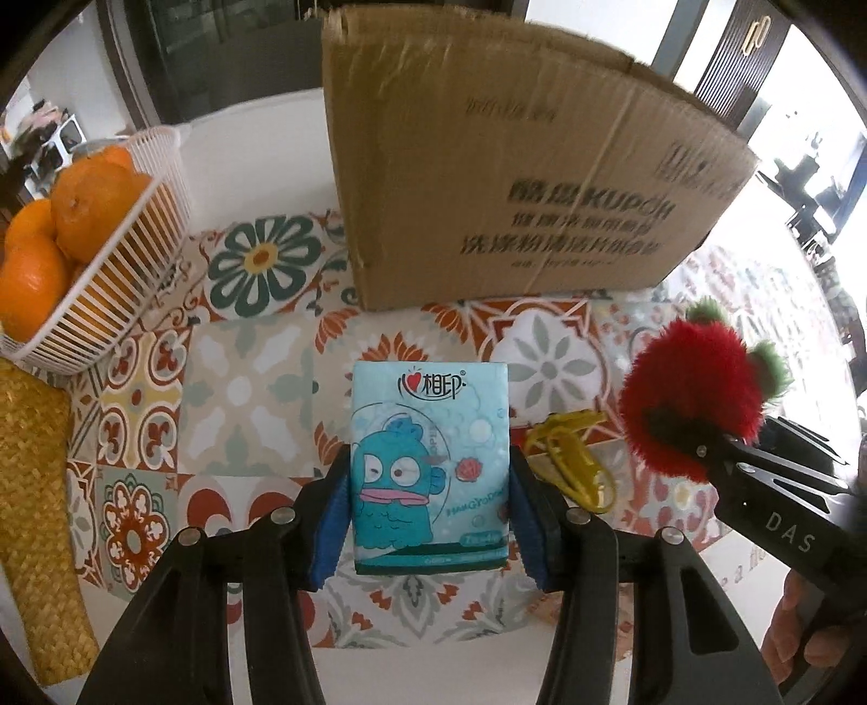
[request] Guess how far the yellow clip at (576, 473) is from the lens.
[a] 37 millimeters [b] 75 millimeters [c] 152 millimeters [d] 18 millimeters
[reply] c
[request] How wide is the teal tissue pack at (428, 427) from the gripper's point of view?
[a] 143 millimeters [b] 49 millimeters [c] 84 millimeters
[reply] b
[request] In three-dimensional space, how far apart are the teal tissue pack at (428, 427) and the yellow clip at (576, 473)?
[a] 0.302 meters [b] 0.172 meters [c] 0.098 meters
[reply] c
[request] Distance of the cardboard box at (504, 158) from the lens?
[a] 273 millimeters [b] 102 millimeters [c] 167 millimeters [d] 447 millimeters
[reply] b
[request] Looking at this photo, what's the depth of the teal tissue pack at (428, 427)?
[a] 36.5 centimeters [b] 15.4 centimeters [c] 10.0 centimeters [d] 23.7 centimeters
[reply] c
